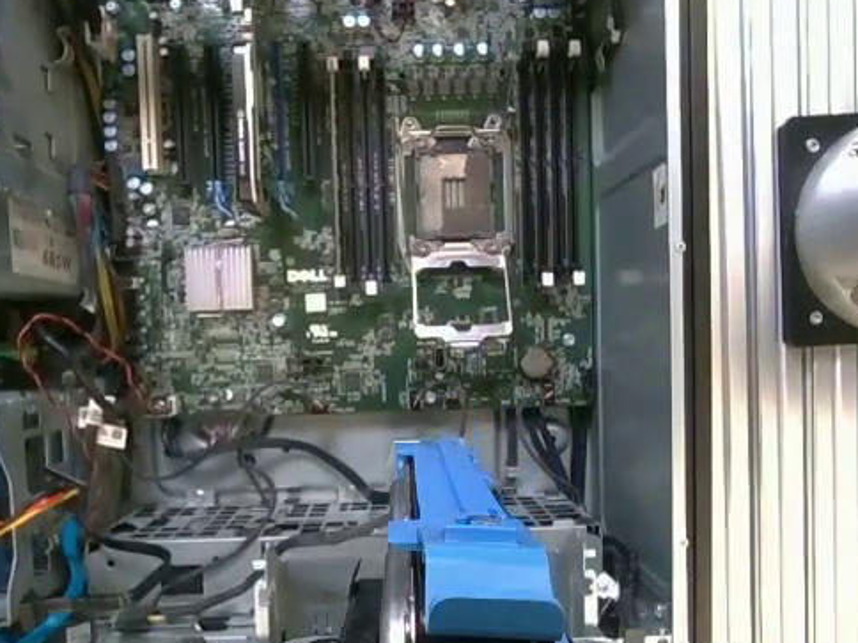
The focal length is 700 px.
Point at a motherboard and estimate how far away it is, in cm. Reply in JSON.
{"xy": [369, 193], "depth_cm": 46.0}
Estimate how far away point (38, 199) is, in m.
0.383
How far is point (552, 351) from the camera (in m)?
0.472
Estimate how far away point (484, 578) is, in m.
0.097
